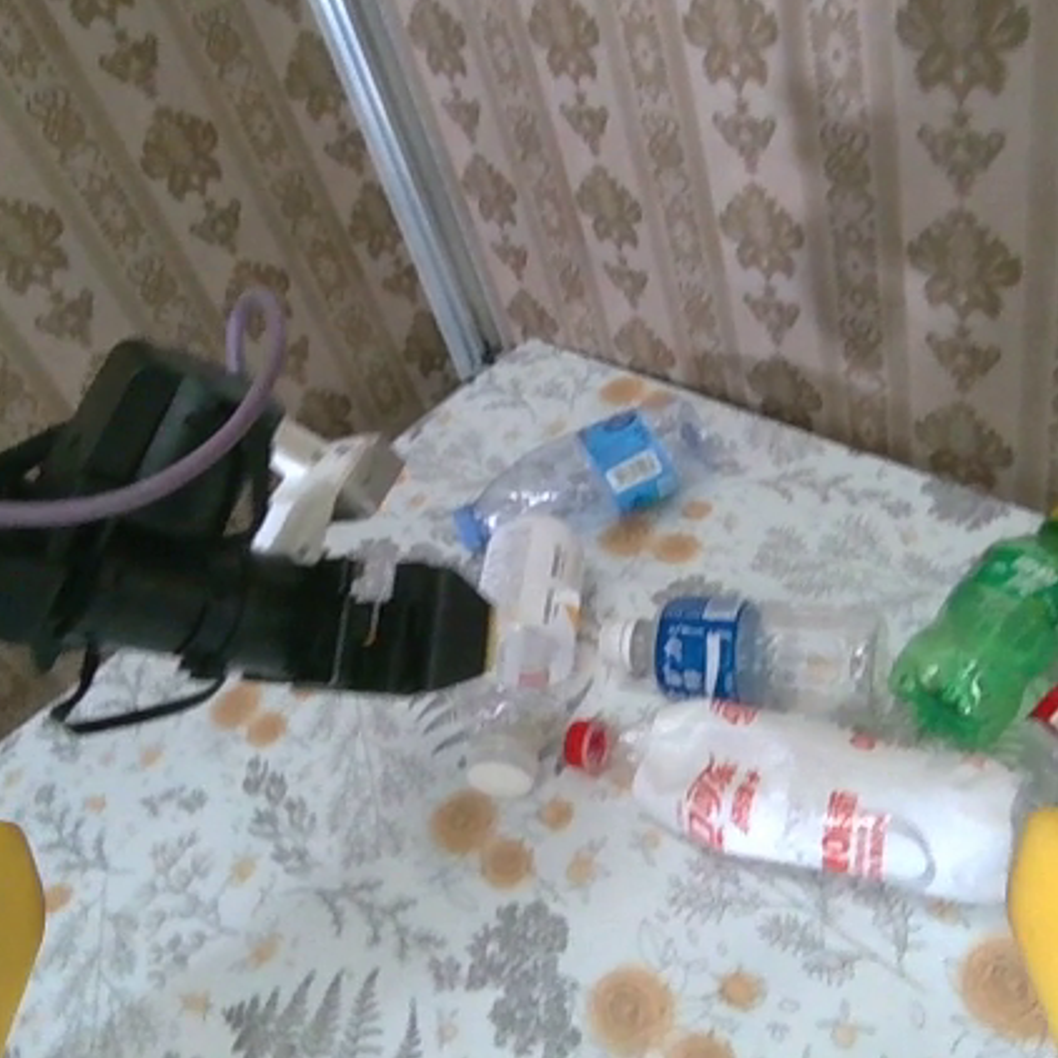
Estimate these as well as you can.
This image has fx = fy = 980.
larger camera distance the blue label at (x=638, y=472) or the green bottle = The blue label
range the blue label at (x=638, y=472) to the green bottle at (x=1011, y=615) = 26.9 centimeters
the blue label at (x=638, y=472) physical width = 4.7 centimeters
